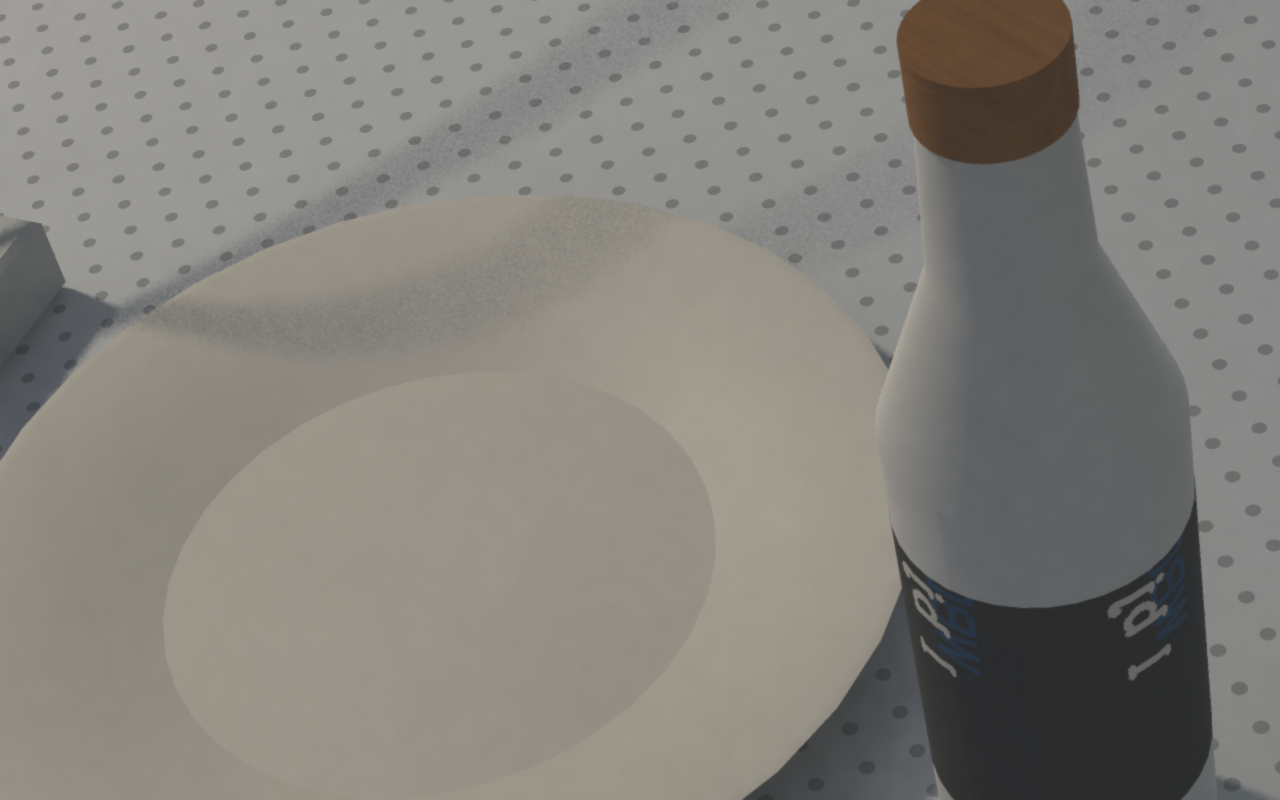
<question>Is the plate at pixel (450, 521) less than 30cm out from the lens?
Options: Yes | No</question>
<answer>No</answer>
<question>How big is the depth gap between pixel (508, 667) and the bottle at pixel (1036, 445)?
Options: 18cm | 13cm</question>
<answer>18cm</answer>
<question>Pixel (638, 44): more than 40cm from the lens or not?
Options: No | Yes</question>
<answer>Yes</answer>
<question>Depth estimate for pixel (377, 489), please.
Options: 37cm | 80cm</question>
<answer>80cm</answer>
